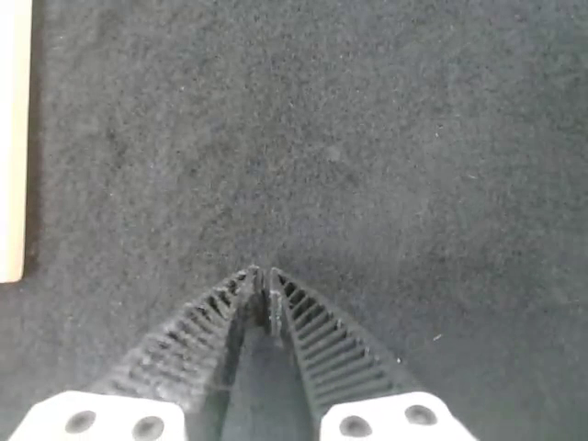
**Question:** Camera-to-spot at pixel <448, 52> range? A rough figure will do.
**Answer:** I'd say 0.14 m.

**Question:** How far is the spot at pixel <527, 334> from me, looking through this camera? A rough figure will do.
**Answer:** Estimated at 0.14 m.

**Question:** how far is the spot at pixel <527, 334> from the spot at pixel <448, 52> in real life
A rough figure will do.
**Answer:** Close to 0.10 m.

